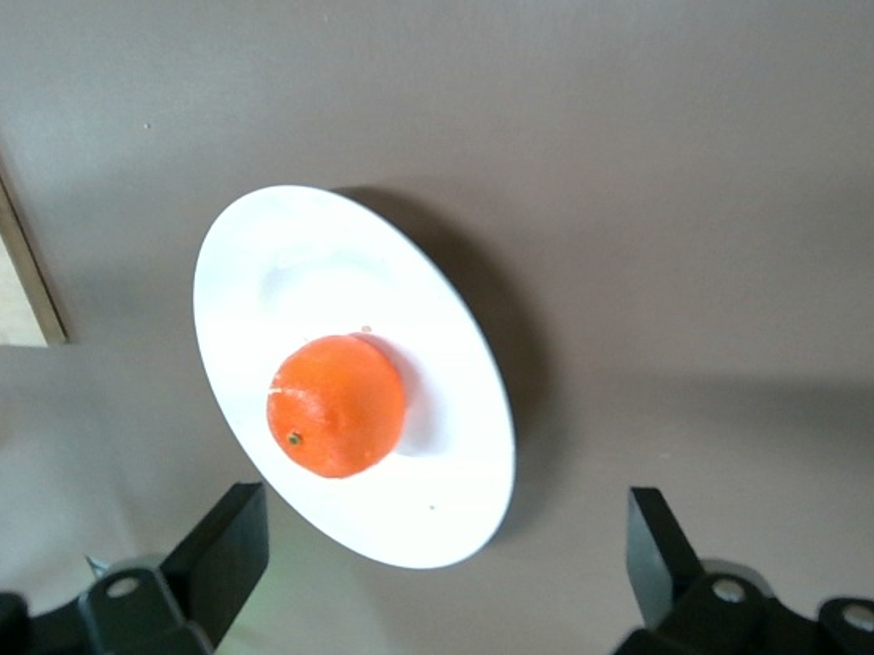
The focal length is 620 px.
Question: Which way, left or right, would I slide the gripper in a photo edit to move it toward the orange @ (336, 394)?
(1) right (2) left
Answer: 2

Question: Would the white plate @ (301, 266) mostly fit inside a crop of the image's left half?
(1) no (2) yes
Answer: 2

Question: In a top-bottom mirrored copy of this photo, which side shows the white plate @ (301, 266), right or left?
(1) right (2) left
Answer: 2

